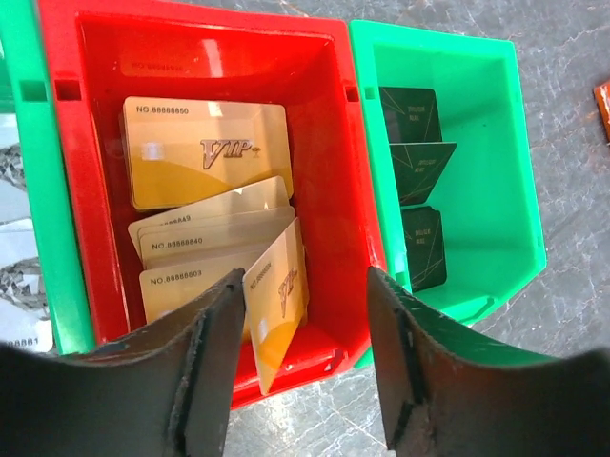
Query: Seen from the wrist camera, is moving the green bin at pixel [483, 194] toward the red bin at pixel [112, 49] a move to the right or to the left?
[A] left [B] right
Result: A
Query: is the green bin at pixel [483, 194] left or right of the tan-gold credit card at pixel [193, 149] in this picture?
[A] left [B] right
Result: B
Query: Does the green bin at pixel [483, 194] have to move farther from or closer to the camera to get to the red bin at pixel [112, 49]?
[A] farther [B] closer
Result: B
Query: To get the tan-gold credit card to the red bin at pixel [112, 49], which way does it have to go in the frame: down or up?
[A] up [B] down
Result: A
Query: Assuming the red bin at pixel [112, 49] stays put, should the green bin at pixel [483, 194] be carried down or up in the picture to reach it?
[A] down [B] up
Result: B
